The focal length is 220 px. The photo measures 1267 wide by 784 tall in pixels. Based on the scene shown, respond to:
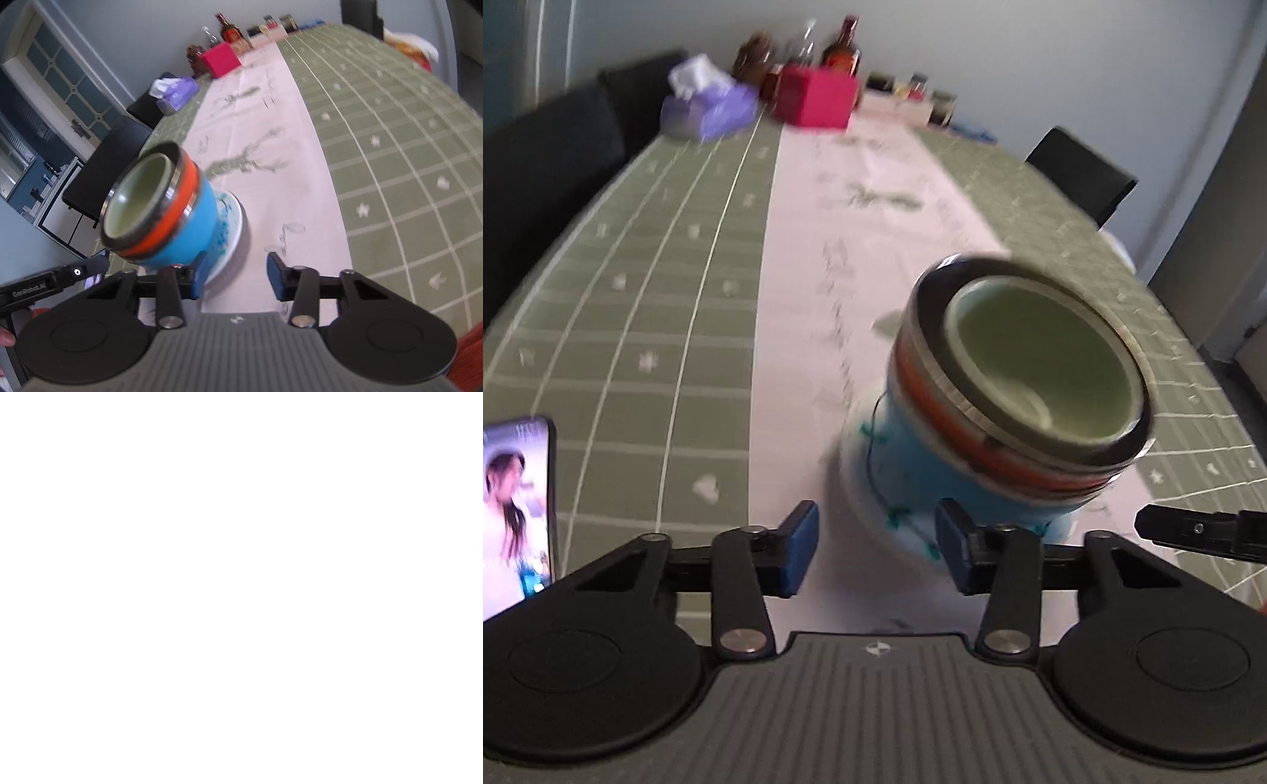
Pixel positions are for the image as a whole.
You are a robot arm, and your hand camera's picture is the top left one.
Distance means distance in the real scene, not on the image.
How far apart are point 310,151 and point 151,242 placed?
230mm

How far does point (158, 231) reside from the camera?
0.560 feet

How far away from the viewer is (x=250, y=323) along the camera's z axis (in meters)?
0.056

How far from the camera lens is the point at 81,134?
1661mm

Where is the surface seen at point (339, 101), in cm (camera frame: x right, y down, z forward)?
(17.3, -17.4, 33.3)

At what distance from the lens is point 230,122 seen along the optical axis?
1.550 feet

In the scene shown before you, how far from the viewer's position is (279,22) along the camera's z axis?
2.764 feet

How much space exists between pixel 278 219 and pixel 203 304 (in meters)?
0.127

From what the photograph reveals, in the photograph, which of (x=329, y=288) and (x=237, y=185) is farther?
(x=237, y=185)

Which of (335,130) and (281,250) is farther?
(335,130)

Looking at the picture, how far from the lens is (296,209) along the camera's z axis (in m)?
0.247

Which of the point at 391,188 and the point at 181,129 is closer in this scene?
the point at 391,188

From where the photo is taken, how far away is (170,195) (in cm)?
17.4

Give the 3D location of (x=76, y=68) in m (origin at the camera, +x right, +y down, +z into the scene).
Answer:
(-1.211, -1.018, 1.145)

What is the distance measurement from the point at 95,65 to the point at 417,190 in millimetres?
1679

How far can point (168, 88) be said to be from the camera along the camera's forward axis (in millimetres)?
751

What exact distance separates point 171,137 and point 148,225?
505mm
